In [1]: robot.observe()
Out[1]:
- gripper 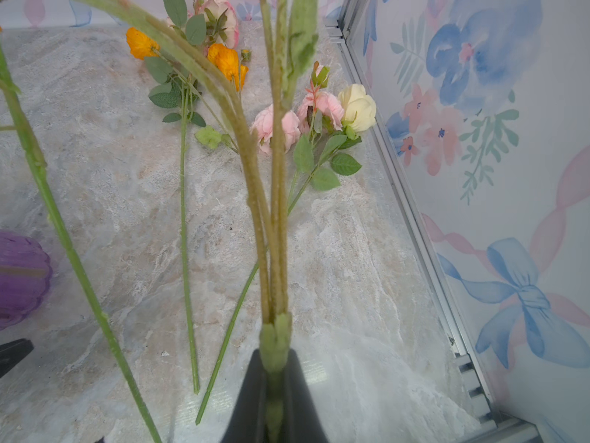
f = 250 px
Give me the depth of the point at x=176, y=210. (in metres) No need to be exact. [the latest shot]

0.34 meters.

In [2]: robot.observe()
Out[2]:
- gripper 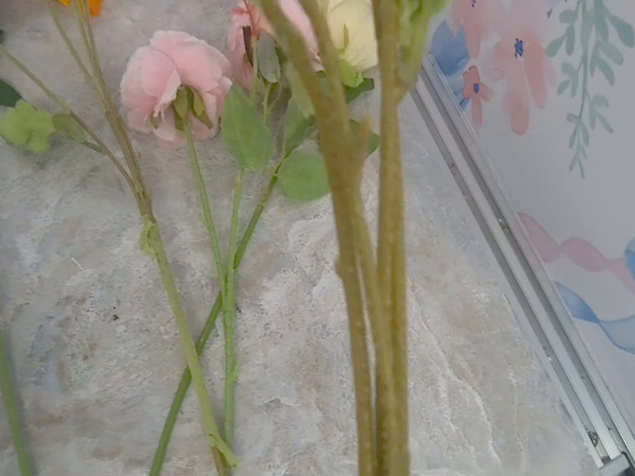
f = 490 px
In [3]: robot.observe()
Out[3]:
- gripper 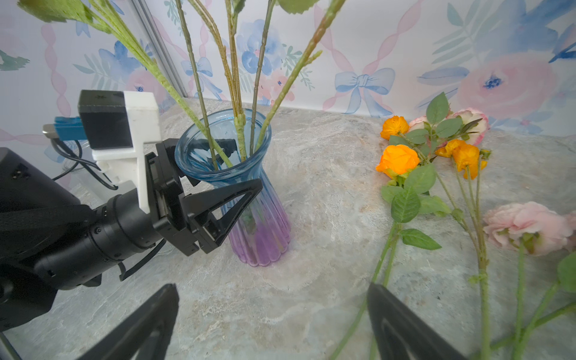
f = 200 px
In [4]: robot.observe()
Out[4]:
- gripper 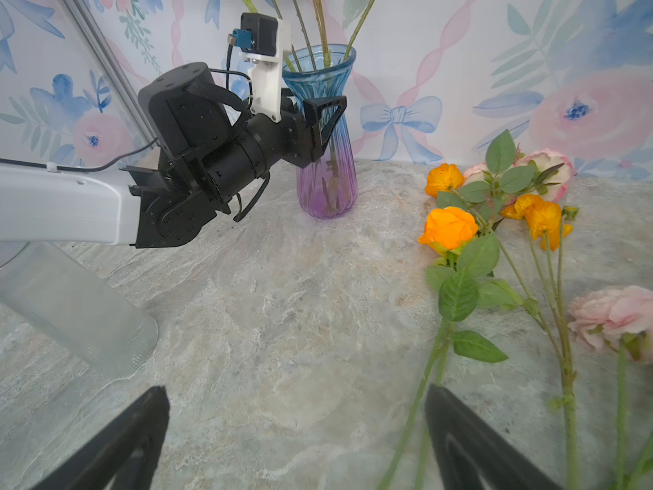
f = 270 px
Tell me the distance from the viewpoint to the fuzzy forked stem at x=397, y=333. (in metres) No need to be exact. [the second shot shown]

0.08 meters.

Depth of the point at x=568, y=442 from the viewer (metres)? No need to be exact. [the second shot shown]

0.32 meters.

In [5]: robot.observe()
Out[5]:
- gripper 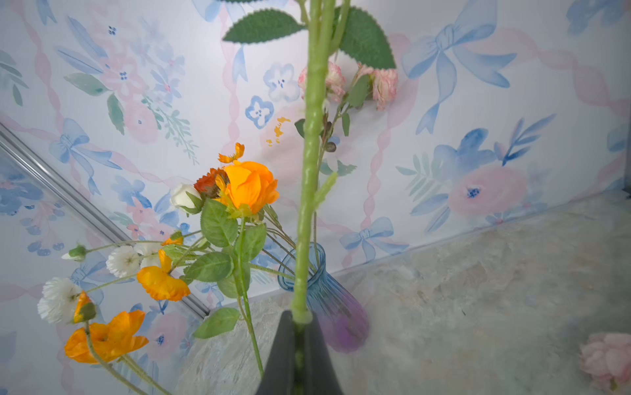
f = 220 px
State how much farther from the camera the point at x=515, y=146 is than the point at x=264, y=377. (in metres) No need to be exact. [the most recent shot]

0.37 meters.

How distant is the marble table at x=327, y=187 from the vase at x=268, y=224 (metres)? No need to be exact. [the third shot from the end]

0.19 meters.

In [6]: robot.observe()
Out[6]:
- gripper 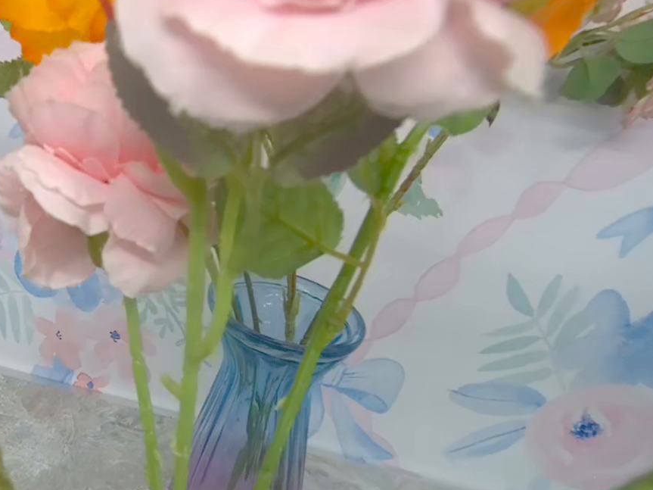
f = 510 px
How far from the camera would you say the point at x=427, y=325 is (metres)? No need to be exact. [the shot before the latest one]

0.43 meters.

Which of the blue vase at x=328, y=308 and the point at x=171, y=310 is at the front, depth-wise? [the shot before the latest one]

The blue vase at x=328, y=308.

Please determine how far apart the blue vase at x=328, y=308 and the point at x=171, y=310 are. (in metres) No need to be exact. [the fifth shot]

0.64 meters.

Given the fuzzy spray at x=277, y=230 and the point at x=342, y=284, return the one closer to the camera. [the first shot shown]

The fuzzy spray at x=277, y=230.

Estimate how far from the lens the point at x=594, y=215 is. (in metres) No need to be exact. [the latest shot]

0.54 meters.

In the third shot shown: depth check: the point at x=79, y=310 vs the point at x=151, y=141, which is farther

The point at x=79, y=310.

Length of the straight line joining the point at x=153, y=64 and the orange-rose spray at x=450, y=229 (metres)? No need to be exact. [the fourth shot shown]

0.72 meters.

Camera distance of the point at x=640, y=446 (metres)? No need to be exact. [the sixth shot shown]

0.62 meters.

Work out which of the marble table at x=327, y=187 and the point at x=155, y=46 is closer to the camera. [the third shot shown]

The marble table at x=327, y=187.

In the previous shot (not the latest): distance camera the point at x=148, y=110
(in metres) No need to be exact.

0.51 meters.

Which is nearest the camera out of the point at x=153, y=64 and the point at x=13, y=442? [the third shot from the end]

The point at x=13, y=442.

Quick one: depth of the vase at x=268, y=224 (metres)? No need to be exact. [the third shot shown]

0.29 meters.

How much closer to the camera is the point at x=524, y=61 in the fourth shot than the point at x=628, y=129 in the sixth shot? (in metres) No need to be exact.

0.09 meters.

